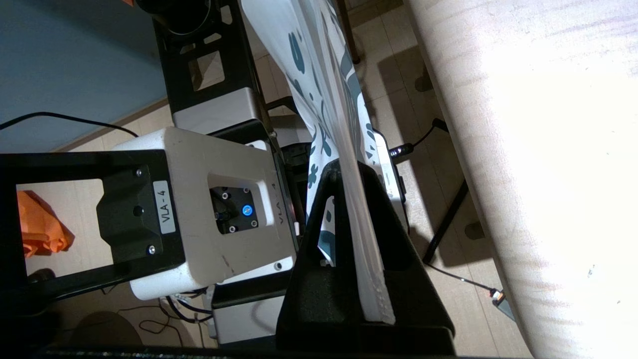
From the lens, the spot at pixel (509, 98) is about twenty-three centimetres away.
Measured from the camera, the spot at pixel (443, 71) is twenty-six centimetres away.
The depth of the spot at pixel (72, 214) is one hundred forty centimetres.
Going straight from the spot at pixel (42, 24) to the spot at pixel (462, 218) covers one hundred seventeen centimetres.
Comparing how far the spot at pixel (462, 218) and the spot at pixel (547, 98) are from the camera, the nearer is the spot at pixel (547, 98).
